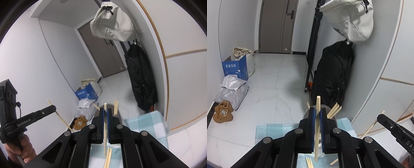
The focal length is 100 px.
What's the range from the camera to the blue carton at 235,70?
around 100.5 centimeters
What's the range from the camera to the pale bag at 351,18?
around 32.5 centimeters
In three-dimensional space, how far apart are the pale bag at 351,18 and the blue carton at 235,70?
around 129.2 centimeters
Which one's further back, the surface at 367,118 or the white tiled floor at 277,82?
the white tiled floor at 277,82
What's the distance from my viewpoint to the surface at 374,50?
around 35.9 centimeters
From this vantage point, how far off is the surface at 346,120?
around 48.2 centimeters
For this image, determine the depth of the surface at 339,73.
around 48.1 centimeters
